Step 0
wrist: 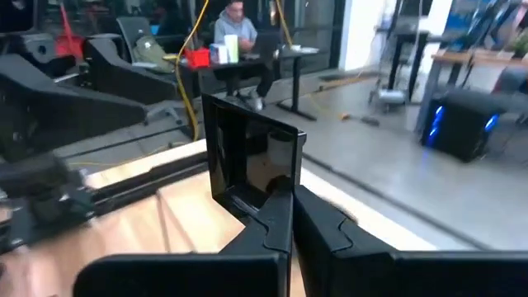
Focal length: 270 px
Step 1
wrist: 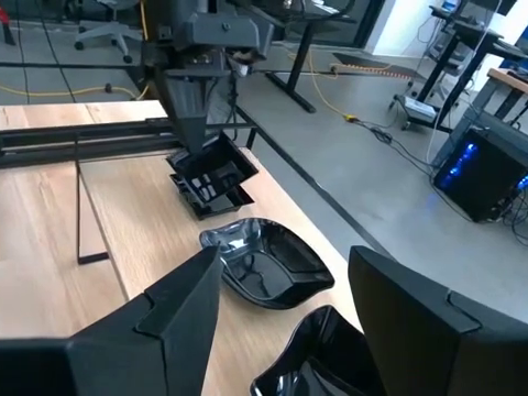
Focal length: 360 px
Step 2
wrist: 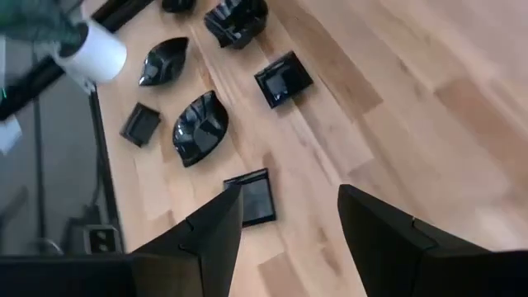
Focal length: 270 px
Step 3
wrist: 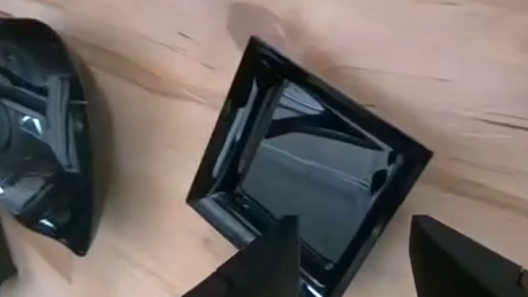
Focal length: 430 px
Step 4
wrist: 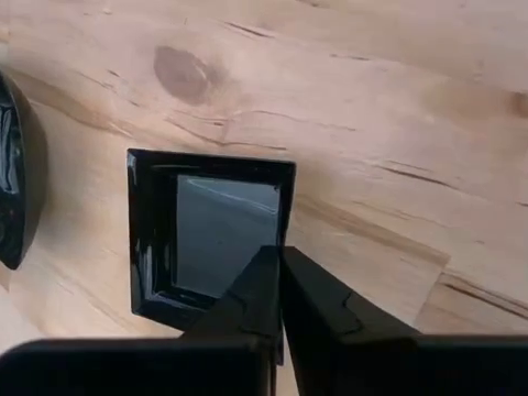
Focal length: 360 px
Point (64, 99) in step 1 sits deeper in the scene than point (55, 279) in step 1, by six feet.
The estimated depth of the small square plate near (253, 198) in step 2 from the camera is one foot.
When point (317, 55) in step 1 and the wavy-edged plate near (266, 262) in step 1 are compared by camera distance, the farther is point (317, 55) in step 1.
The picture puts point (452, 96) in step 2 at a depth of one foot.
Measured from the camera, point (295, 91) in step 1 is eleven feet away.
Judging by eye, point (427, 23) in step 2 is one foot from the camera.
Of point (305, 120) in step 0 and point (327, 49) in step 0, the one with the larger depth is point (327, 49) in step 0.
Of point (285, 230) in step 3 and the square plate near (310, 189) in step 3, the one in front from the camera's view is point (285, 230) in step 3.
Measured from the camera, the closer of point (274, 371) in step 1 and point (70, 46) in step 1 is point (274, 371) in step 1.
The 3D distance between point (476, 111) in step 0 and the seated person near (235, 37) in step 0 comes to seven feet.
